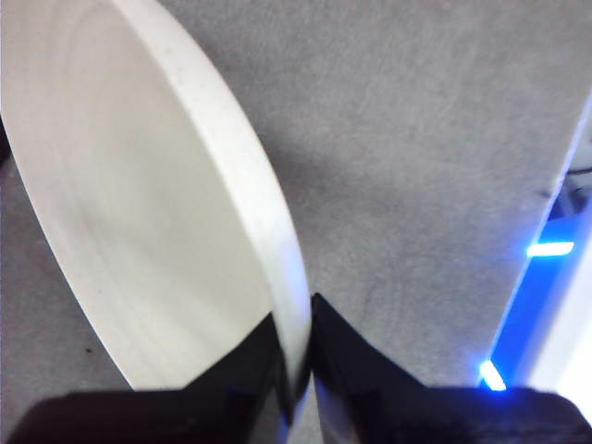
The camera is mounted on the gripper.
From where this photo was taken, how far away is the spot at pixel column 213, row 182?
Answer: Its depth is about 0.127 meters.
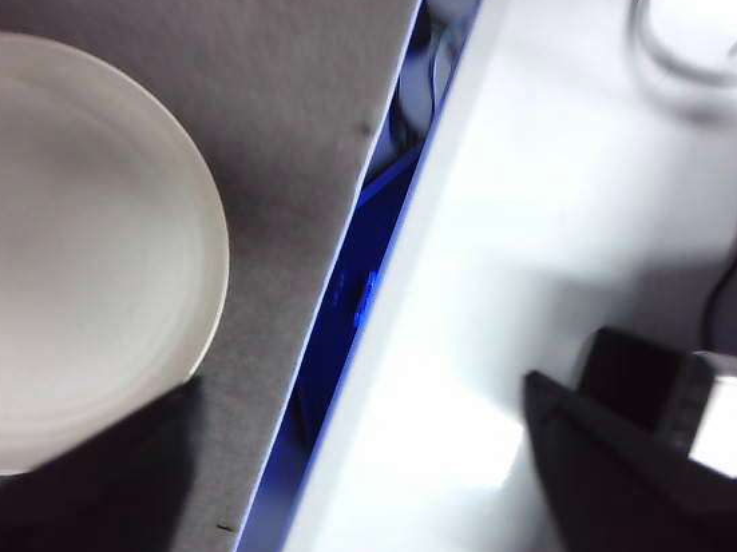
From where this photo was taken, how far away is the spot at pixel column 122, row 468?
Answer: Its depth is about 0.094 meters.
